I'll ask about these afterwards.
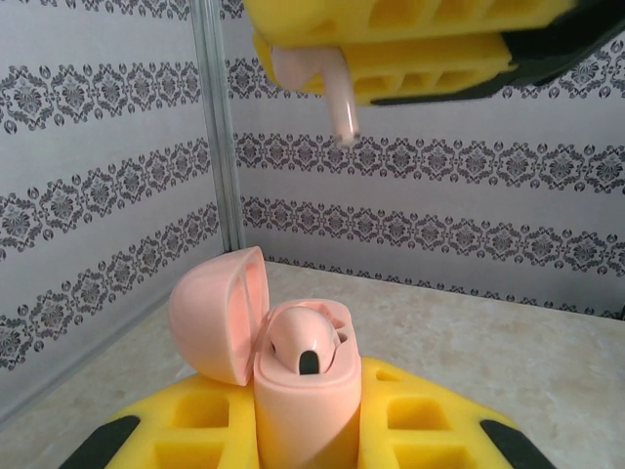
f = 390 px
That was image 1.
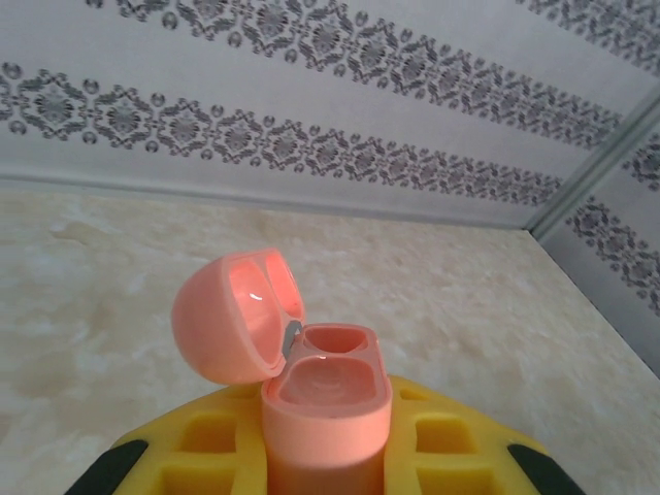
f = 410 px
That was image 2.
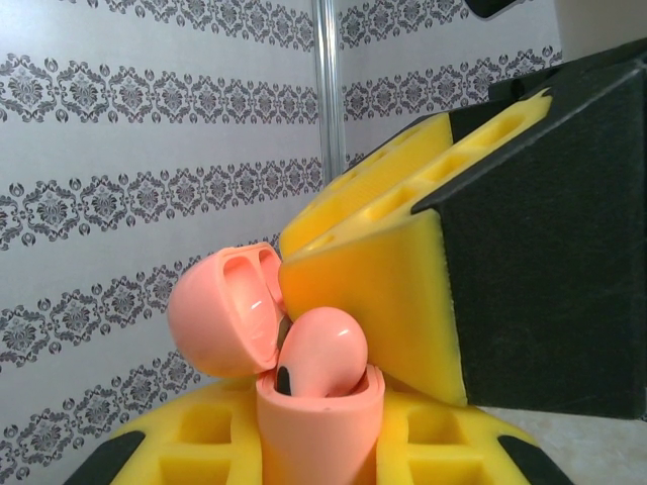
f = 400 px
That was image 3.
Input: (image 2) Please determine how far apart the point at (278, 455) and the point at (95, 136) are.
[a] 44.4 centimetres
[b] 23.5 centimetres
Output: [a]
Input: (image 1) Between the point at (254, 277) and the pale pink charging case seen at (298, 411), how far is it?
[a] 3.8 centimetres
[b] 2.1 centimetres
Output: [a]
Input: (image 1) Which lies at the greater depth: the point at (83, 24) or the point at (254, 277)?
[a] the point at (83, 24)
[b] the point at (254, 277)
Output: [a]
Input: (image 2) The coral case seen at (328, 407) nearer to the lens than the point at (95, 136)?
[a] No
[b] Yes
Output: [b]
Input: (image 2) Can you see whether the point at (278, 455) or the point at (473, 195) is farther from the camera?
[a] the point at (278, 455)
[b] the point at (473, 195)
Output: [b]
